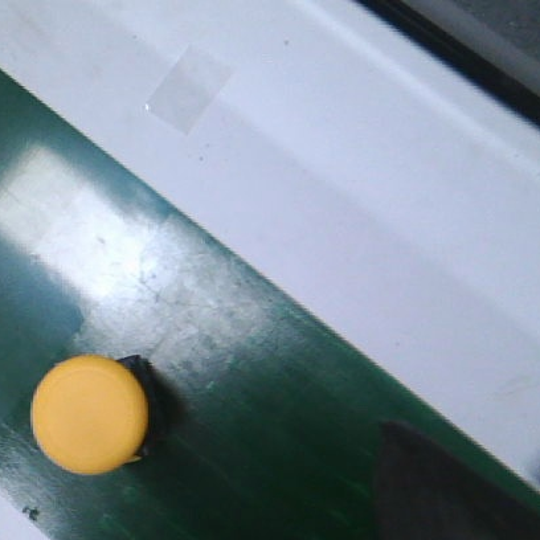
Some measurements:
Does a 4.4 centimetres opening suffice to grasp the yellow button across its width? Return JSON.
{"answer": true}
